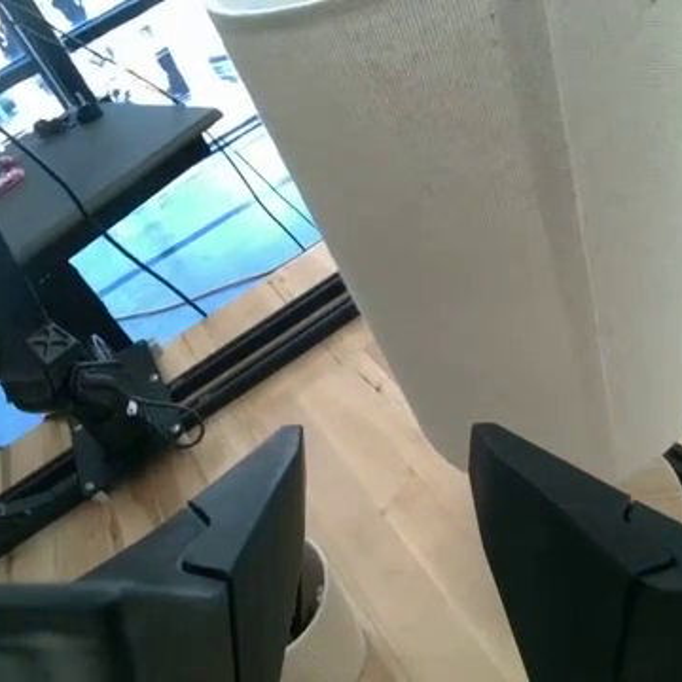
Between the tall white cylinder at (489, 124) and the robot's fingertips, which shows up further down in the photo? the robot's fingertips
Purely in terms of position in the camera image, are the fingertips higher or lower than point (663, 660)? higher
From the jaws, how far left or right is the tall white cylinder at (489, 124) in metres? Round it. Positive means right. 0.03
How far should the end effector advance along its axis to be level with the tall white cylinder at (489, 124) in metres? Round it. 0.08
